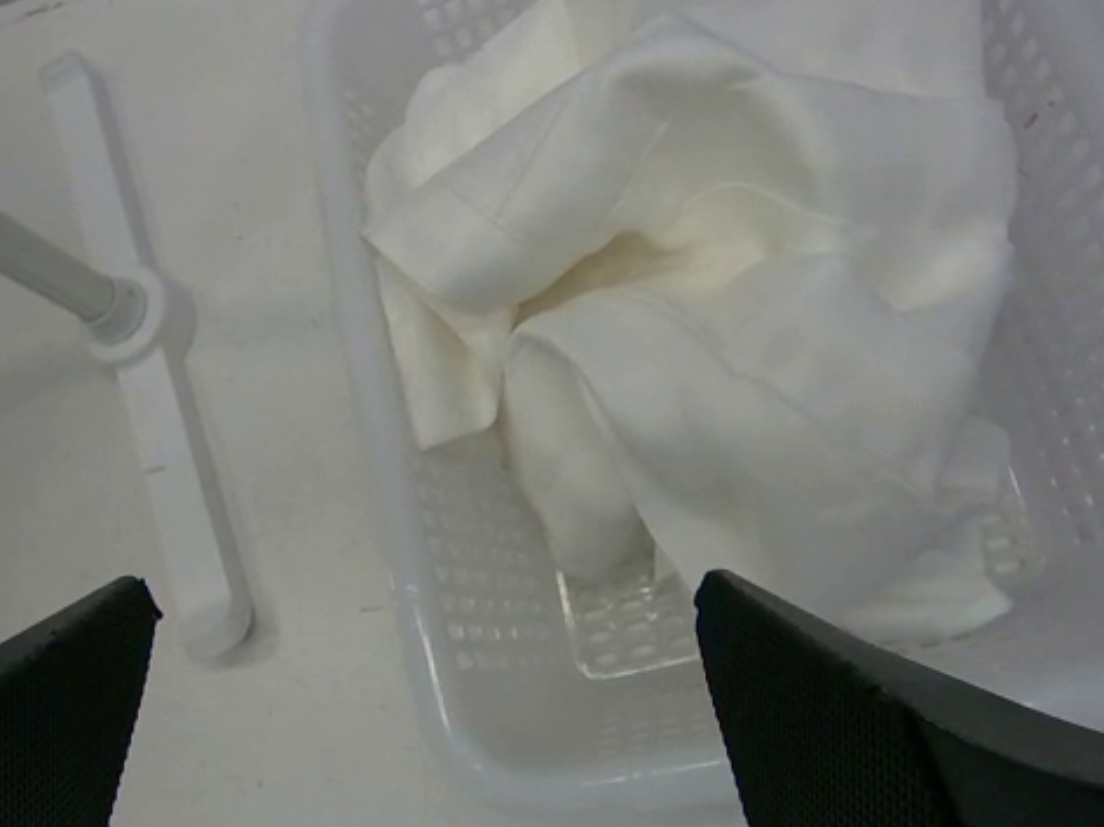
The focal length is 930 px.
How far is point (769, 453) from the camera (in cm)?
26.1
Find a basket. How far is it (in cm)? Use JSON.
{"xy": [559, 692], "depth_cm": 35.7}
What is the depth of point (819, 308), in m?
0.263
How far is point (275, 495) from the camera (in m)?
0.451
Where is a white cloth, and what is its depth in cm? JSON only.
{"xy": [687, 228], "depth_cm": 32.7}
